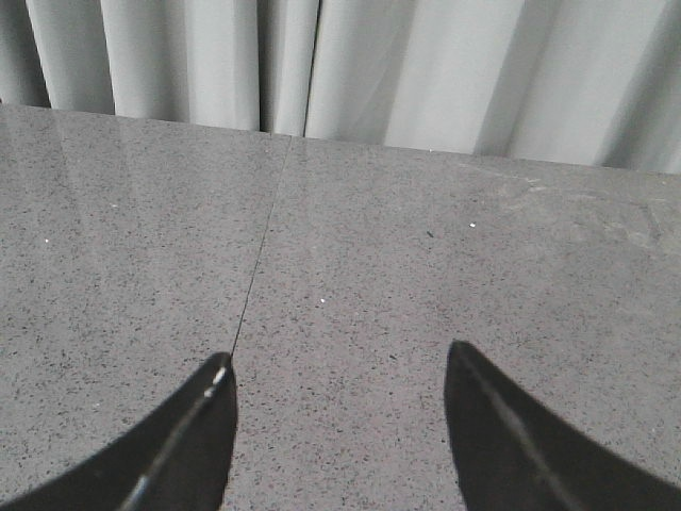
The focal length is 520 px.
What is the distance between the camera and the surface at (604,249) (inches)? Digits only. 22
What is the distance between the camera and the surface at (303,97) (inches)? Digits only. 26
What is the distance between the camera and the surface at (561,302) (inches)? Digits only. 19
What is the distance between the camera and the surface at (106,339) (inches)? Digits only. 16
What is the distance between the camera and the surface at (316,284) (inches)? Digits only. 18
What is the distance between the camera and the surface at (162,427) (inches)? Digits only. 3
